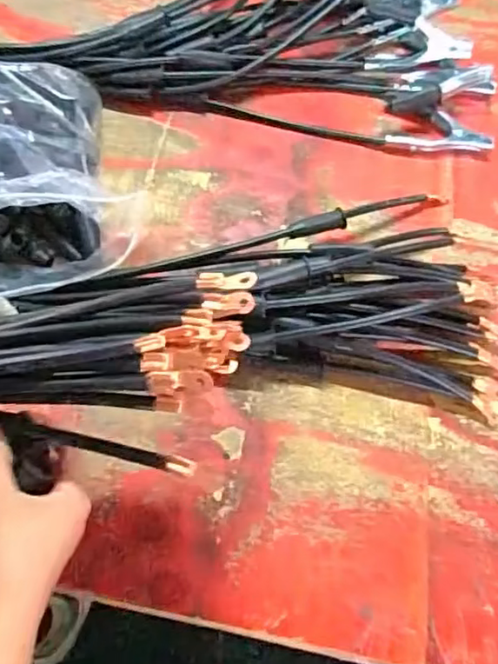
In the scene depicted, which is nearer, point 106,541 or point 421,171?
point 106,541

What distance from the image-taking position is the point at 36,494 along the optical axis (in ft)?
1.329

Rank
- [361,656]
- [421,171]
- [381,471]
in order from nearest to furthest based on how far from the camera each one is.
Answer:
[361,656]
[381,471]
[421,171]

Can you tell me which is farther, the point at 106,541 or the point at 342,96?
the point at 342,96

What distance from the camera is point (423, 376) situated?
57.4 cm

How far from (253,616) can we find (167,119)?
1.760 ft

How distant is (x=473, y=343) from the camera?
23.37 inches

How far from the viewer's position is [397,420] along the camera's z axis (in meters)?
0.575

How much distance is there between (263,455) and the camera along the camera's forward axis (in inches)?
22.11

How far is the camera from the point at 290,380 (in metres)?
0.587

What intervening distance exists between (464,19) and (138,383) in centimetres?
75.3

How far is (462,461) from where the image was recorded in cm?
56.2

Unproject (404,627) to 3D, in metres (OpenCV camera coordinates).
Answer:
(0.129, 0.238, 0.511)

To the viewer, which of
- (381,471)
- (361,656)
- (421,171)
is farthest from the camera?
(421,171)

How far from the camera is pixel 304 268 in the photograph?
544 mm

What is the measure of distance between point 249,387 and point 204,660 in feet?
2.793

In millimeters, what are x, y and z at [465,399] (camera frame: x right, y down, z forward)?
(208, 62, 568)

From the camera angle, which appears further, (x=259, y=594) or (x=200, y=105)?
(x=200, y=105)

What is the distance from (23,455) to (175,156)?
1.326ft

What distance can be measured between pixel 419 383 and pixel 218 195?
30.2cm

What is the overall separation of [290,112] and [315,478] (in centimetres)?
43.6

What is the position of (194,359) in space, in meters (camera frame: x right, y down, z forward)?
(-0.031, 0.014, 0.354)

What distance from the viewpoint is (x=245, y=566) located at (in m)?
0.526
